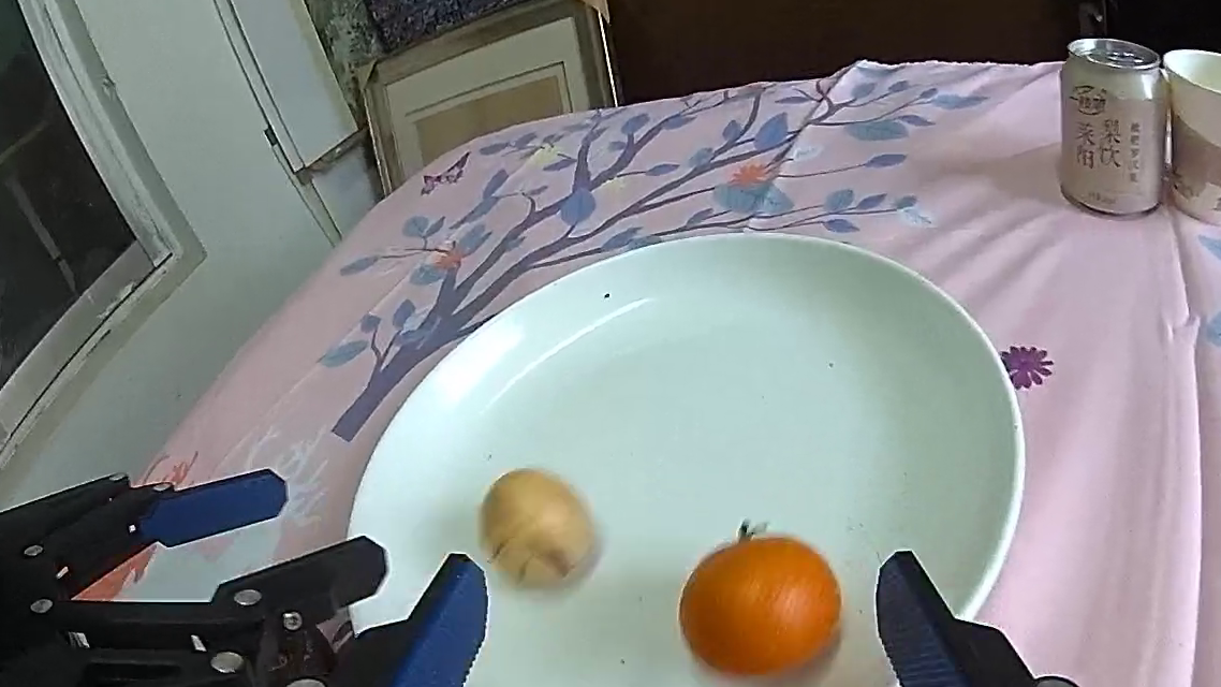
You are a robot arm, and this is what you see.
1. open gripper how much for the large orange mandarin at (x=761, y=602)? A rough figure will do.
4 centimetres or so.
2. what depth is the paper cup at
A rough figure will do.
25 centimetres from the camera.
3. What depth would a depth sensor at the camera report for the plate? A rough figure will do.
Estimated at 27 centimetres.
